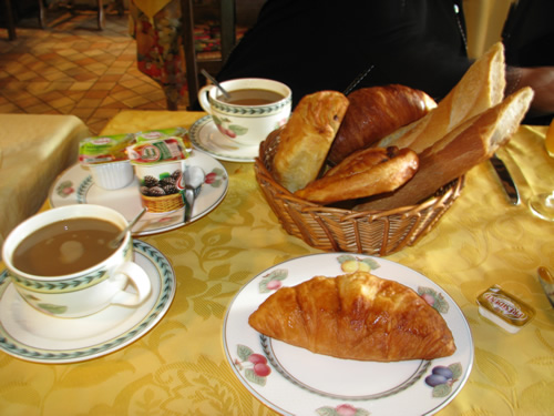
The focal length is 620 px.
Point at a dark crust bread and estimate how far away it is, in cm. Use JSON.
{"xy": [377, 117], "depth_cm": 72.7}
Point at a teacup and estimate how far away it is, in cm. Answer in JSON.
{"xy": [247, 108], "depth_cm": 78.5}
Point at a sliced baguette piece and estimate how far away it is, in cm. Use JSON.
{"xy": [459, 151], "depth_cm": 61.0}
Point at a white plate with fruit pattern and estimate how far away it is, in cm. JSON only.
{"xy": [131, 195], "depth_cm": 73.1}
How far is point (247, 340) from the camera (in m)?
0.555
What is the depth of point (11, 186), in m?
0.751
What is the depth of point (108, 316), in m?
0.584
